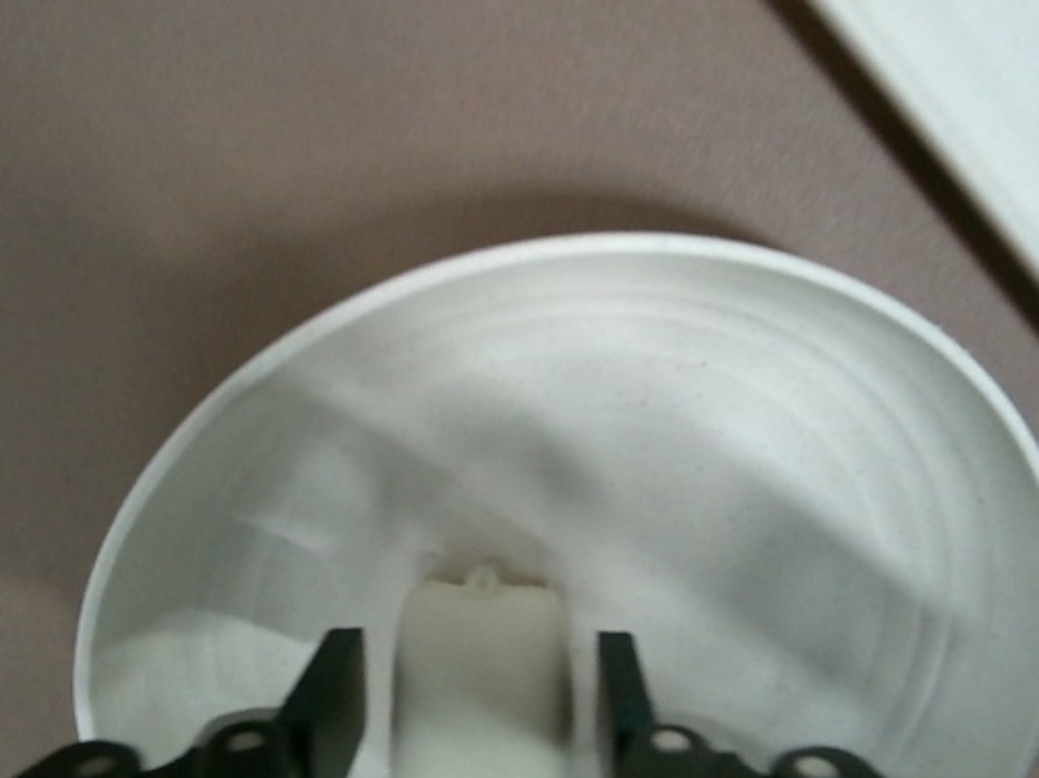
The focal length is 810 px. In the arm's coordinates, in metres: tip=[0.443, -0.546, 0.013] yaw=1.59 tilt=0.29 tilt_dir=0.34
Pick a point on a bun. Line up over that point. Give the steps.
Bun: pixel (479, 723)
Spot straight below the gripper: (477, 705)
Offset right in the picture ≈ 0.000 m
Offset up in the picture ≈ 0.008 m (measured in the arm's xy plane; from this camera angle, the point appears below the landing spot)
Picture right, in the arm's axes = (cos(yaw), sin(yaw)) = (cos(1.59), sin(1.59)) = (-0.019, 1.000)
Picture up, in the arm's axes = (-sin(yaw), cos(yaw)) = (-1.000, -0.019)
Move = offset right · picture right + offset up · picture up = 0.000 · (-0.019, 1.000) + 0.008 · (-1.000, -0.019) = (-0.008, 0.000) m
Target = tip + move = (0.443, -0.546) + (-0.008, 0.000) = (0.435, -0.546) m
Distance to move = √((-0.008)² + 0.000²) = 0.008 m
Lined up before moving (within 0.02 m)? 0.008 < 0.02, so yes
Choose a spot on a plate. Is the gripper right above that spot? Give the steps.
Plate: pixel (688, 437)
Spot straight below the gripper: (477, 705)
Offset right in the picture ≈ 0.045 m
Offset up in the picture ≈ 0.052 m
Picture right, in the arm's axes = (cos(yaw), sin(yaw)) = (cos(1.59), sin(1.59)) = (-0.019, 1.000)
Picture up, in the arm's axes = (-sin(yaw), cos(yaw)) = (-1.000, -0.019)
Move = offset right · picture right + offset up · picture up = 0.045 · (-0.019, 1.000) + 0.052 · (-1.000, -0.019) = (-0.053, 0.044) m
Target = tip + move = (0.443, -0.546) + (-0.053, 0.044) = (0.390, -0.502) m
Distance to move = √((-0.053)² + 0.044²) = 0.069 m
Lined up (within 0.02 m)? 0.069 ≥ 0.02, so no
